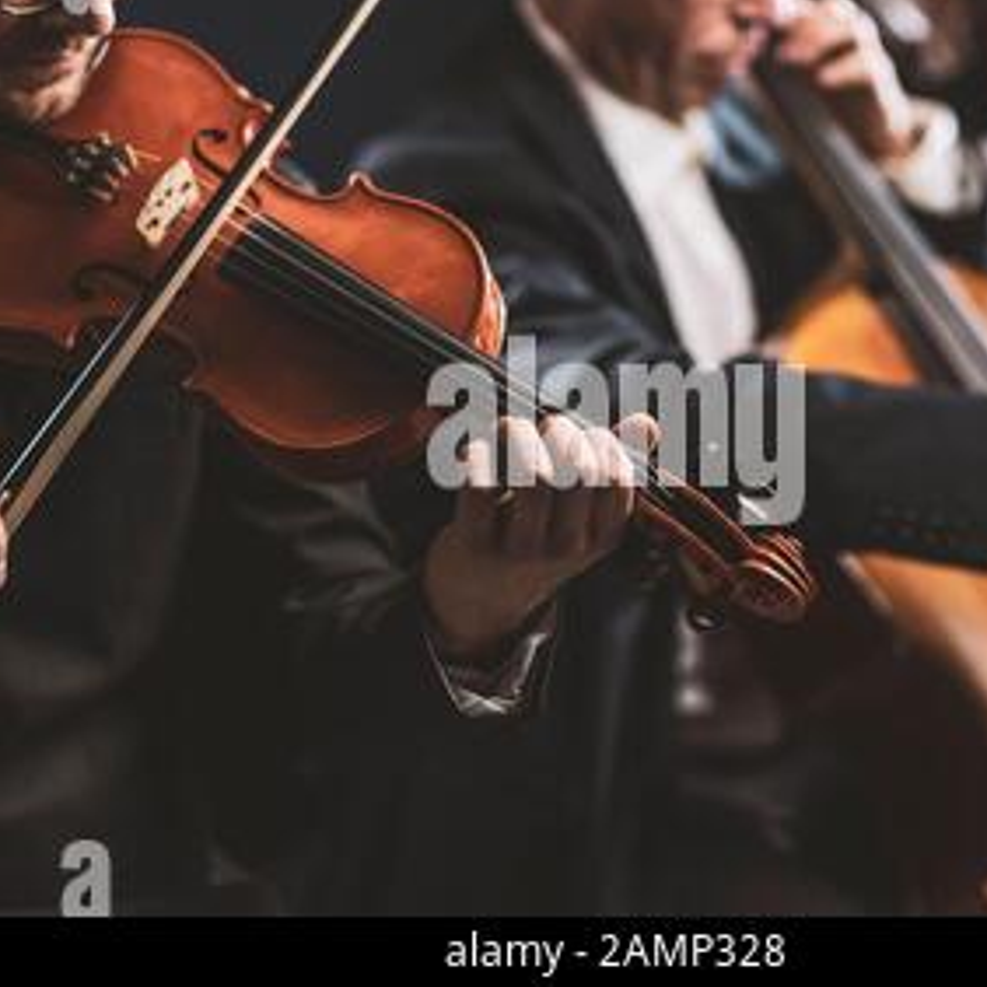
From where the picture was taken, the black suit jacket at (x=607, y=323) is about 2.45 m away.
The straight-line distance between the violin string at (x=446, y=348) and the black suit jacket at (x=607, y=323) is 0.35 m.
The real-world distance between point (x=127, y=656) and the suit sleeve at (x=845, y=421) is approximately 0.52 m.
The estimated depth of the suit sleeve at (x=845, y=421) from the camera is 2.47 m.
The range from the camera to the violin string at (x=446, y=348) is 2.11 m.
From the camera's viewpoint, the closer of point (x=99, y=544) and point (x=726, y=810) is point (x=99, y=544).
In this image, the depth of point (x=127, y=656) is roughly 2.25 m.
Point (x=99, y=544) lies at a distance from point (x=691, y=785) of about 0.55 m.
